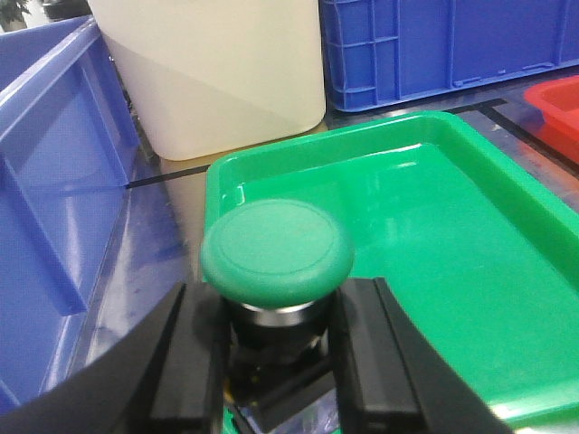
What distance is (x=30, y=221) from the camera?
11.32 inches

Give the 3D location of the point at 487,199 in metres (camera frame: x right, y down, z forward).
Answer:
(0.175, 0.001, 0.377)

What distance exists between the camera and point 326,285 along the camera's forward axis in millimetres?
96

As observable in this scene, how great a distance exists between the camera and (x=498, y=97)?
0.538 m

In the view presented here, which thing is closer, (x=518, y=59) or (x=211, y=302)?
(x=211, y=302)

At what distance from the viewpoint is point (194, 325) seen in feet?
0.325

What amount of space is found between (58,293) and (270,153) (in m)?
0.240

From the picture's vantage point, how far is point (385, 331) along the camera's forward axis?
0.309 ft

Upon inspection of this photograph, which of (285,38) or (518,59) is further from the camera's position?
(518,59)

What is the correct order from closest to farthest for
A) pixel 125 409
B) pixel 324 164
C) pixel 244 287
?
pixel 125 409 → pixel 244 287 → pixel 324 164

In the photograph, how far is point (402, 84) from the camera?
1.813ft

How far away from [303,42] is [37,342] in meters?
0.377

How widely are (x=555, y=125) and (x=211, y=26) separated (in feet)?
1.165

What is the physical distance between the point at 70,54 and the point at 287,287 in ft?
1.222

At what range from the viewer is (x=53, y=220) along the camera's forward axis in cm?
32.7

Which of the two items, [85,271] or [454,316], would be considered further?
[85,271]

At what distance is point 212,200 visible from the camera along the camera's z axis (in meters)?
0.406

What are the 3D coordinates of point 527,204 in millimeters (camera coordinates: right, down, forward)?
(183, 5, 330)

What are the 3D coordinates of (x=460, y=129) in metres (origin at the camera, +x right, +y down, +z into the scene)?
(0.174, -0.065, 0.428)

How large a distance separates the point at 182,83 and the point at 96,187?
0.146 m

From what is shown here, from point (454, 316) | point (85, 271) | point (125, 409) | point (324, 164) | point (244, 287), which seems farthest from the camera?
point (324, 164)

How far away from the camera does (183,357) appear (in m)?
0.090

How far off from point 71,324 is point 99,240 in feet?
0.325
